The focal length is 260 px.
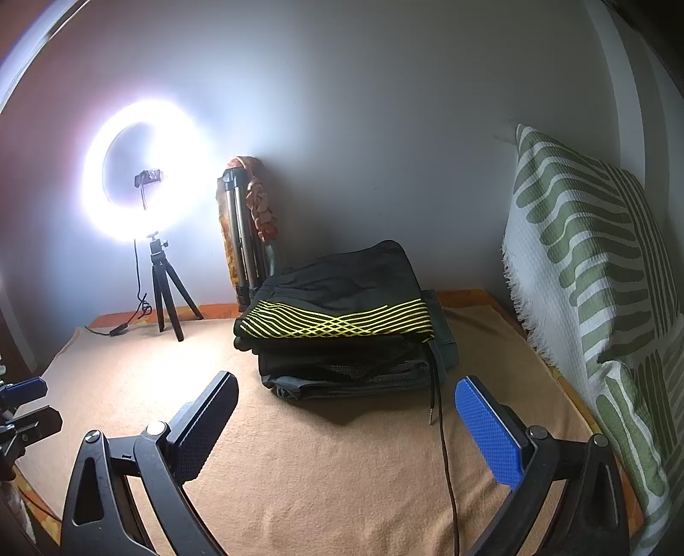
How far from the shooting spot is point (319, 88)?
40.2 centimetres

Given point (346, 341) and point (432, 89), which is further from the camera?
point (432, 89)

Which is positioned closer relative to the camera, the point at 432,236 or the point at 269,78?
the point at 269,78

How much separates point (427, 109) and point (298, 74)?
10.76 inches

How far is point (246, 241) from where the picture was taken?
47.2 cm

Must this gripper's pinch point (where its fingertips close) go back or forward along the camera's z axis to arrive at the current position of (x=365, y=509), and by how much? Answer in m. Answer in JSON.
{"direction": "forward", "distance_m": 0.075}

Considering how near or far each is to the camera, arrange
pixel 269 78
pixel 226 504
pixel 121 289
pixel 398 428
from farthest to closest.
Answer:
pixel 121 289
pixel 269 78
pixel 398 428
pixel 226 504

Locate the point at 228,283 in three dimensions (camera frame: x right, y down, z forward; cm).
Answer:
(-26.8, -3.4, 58.0)

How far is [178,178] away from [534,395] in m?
0.79

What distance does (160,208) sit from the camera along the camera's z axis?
0.43 meters

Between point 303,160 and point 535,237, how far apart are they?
0.49 meters

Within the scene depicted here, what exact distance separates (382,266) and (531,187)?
14.48 inches

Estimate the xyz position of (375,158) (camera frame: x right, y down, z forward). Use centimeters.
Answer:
(6.6, -28.2, 47.6)

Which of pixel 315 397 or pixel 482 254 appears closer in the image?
pixel 315 397

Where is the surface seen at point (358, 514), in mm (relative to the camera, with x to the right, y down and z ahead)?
(16, 219, 199)

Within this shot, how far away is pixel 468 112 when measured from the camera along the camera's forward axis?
1.357 ft

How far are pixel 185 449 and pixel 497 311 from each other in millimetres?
606

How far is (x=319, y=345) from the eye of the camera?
0.32 meters

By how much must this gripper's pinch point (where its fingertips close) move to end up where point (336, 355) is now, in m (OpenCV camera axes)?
(-0.009, 0.036, 0.197)

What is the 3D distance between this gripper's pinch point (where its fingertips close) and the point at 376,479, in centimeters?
19.6

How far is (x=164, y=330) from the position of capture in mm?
494

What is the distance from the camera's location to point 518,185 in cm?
42.5

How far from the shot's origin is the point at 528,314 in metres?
0.42

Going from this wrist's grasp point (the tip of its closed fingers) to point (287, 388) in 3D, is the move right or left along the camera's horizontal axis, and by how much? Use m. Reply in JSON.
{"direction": "left", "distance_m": 0.069}

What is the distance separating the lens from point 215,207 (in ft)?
1.64

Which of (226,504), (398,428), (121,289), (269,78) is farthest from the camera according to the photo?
(121,289)

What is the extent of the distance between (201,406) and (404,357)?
293 millimetres
